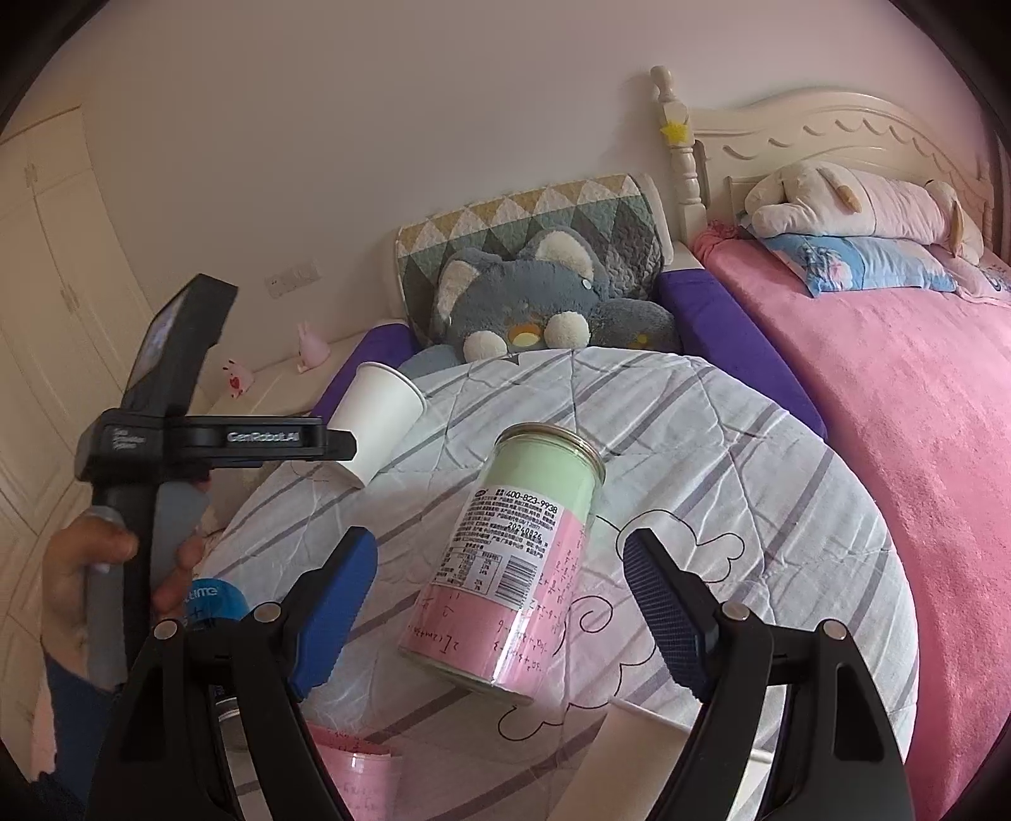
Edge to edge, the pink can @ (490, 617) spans 0.06 m.
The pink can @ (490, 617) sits 0.14 m from the camera.
